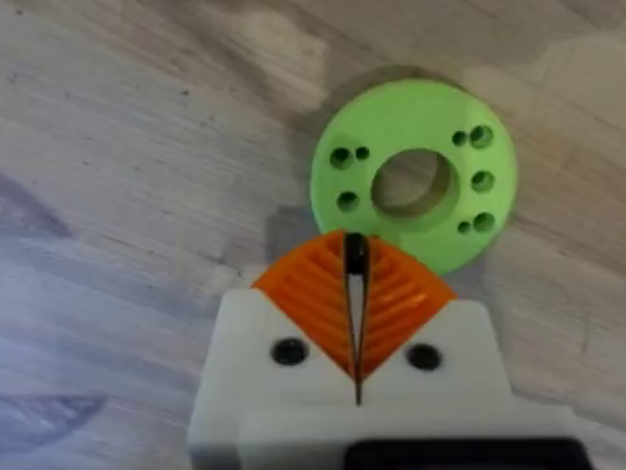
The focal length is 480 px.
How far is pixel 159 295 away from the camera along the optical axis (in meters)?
0.243

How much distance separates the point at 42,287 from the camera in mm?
241

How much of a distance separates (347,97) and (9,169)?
150 mm

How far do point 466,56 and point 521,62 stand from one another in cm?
2.5

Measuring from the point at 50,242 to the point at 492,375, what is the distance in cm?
20.2

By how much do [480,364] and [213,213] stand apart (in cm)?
14.0

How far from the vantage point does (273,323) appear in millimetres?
157

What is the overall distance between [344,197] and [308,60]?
6.0 centimetres

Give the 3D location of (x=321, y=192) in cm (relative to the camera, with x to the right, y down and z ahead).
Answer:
(0.4, -1.8, 20.3)

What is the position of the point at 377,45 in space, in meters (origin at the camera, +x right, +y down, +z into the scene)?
(0.027, -0.079, 0.197)

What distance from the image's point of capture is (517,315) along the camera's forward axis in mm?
249

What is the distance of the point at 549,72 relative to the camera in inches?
7.89

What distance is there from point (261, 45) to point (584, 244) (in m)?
0.183

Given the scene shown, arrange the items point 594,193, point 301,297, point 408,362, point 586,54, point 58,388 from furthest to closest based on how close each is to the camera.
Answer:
point 58,388 → point 594,193 → point 586,54 → point 301,297 → point 408,362

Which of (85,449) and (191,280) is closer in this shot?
(191,280)

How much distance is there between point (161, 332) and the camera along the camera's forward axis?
251 millimetres

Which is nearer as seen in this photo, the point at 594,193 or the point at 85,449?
the point at 594,193

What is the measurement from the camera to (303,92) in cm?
20.4

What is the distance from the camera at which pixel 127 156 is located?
21.5 centimetres

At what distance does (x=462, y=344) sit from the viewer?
14.6cm

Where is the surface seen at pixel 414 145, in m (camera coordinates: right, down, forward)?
(0.042, -0.037, 0.193)

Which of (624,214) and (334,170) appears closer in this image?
(334,170)

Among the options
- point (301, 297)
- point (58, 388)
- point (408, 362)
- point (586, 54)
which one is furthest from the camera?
point (58, 388)
